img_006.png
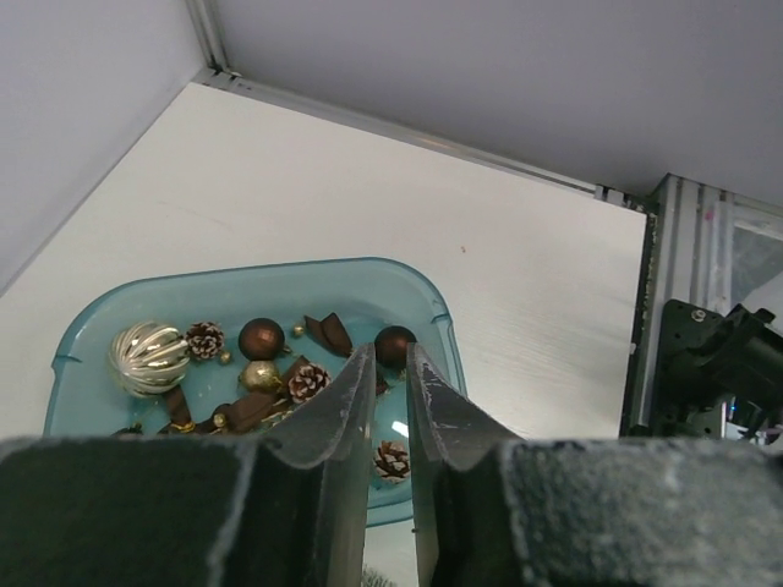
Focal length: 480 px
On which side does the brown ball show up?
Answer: Left
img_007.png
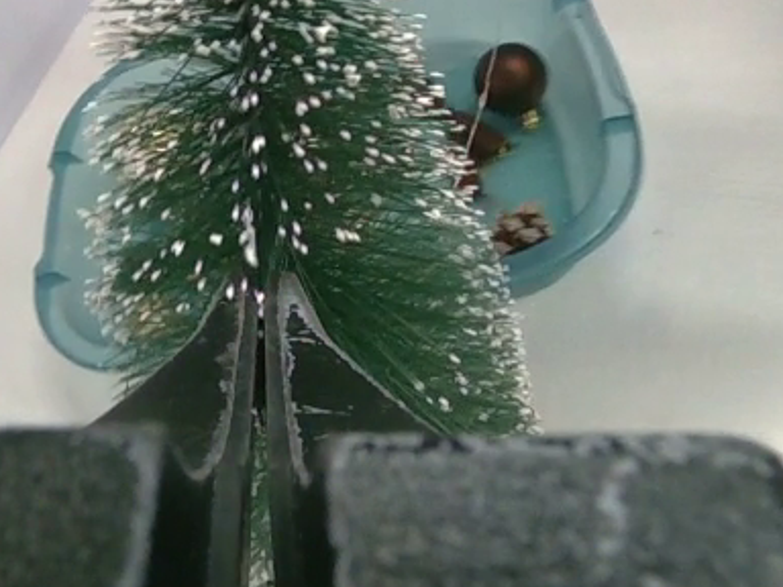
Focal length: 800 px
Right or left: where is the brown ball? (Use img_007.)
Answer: Right
